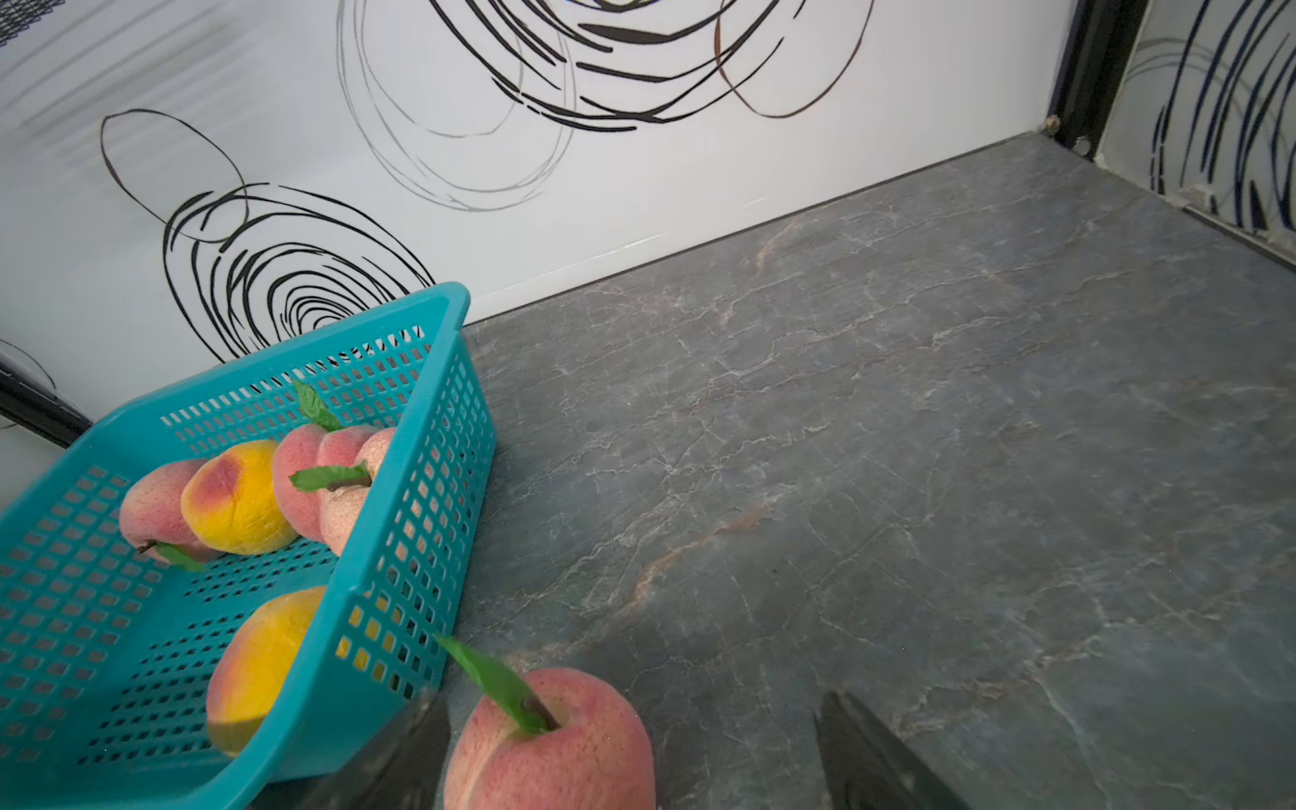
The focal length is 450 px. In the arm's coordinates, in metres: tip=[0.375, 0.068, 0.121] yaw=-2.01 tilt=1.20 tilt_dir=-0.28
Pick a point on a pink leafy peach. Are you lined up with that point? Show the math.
Pink leafy peach: at (555, 744)
Where the gripper would land if lowered vertically: (747, 737)
Offset right in the image ~ -0.050 m
Offset up in the image ~ -0.007 m
Image right, in the arm's axes = (cos(yaw), sin(yaw)) = (cos(-2.01), sin(-2.01)) = (-0.425, -0.905)
Image up, in the arm's axes = (-sin(yaw), cos(yaw)) = (0.905, -0.425)
Move = offset right * image right + offset up * image up = -0.050 * (-0.425, -0.905) + (-0.007) * (0.905, -0.425) = (0.015, 0.048) m
Target = tip + move = (0.375, 0.068) + (0.015, 0.048) = (0.390, 0.116) m
Length of the move = sqrt(0.015**2 + 0.048**2) = 0.050 m
Lined up (within 0.02 m)? 0.050 >= 0.02, so no
